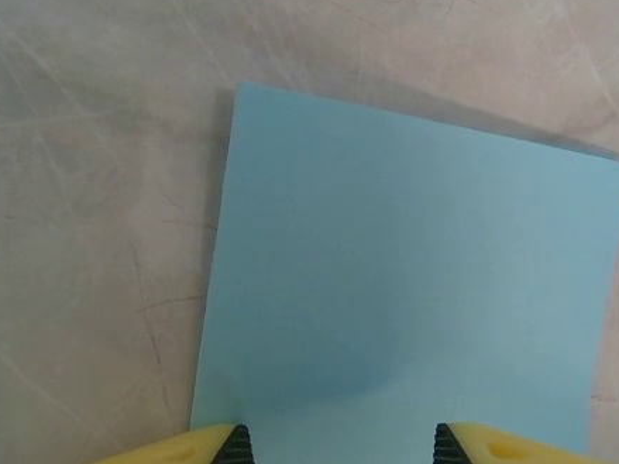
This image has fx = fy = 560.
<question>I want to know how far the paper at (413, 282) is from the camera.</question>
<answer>The camera is 10.4 cm from the paper at (413, 282).</answer>
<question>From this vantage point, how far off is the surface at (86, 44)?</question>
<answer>Depth: 7.6 cm.</answer>
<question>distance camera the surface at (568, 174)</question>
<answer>About 11.8 cm.</answer>
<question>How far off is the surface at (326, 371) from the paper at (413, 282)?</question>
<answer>Just about 2.3 cm.</answer>
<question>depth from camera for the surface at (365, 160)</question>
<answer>9.6 cm.</answer>
